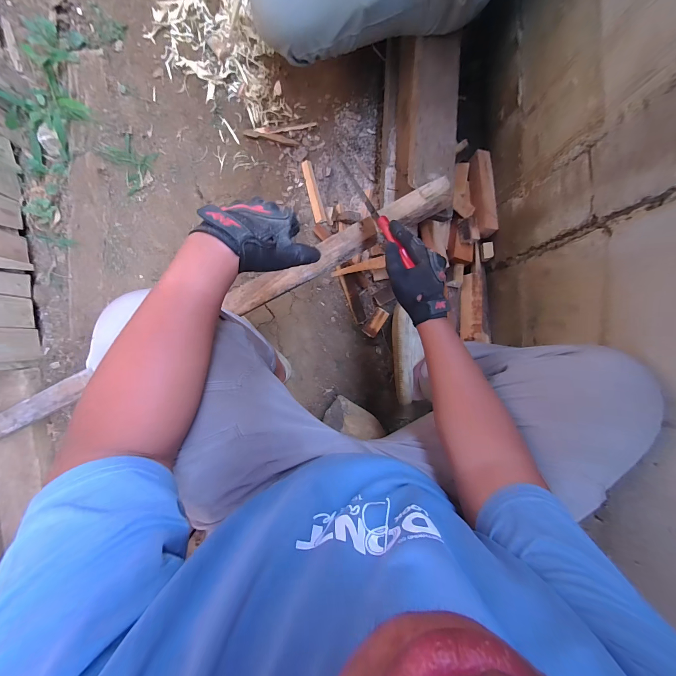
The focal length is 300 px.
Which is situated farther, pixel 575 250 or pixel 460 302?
pixel 460 302

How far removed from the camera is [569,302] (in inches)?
21.93

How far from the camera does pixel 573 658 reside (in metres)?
0.18

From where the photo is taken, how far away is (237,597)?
202mm

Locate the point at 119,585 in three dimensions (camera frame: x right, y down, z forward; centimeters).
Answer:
(-13.9, 15.8, 18.8)

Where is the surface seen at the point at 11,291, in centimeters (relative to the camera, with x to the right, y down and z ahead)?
(-87.3, -12.5, 79.0)

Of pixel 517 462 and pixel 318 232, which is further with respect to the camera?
pixel 318 232

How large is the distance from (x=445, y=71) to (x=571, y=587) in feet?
3.02

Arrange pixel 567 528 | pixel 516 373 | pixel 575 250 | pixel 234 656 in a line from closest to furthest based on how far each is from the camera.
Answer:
pixel 234 656
pixel 567 528
pixel 516 373
pixel 575 250

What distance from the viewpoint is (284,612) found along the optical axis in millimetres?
204

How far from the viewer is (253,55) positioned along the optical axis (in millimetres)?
825

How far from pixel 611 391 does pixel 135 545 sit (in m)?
0.52

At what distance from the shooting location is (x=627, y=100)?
44.6 cm

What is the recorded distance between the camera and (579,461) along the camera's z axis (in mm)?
379

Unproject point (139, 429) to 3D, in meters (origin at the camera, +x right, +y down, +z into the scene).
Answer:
(-0.190, 0.088, 0.284)

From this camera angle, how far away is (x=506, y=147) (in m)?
0.74

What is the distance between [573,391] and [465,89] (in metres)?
0.92

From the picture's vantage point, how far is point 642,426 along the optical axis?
361 mm

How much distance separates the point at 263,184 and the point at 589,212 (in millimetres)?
779

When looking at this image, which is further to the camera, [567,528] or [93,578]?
[567,528]

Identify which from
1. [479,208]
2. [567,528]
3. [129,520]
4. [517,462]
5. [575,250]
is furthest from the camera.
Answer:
[479,208]

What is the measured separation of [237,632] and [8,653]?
0.385 ft

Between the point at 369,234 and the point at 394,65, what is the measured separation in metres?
0.51
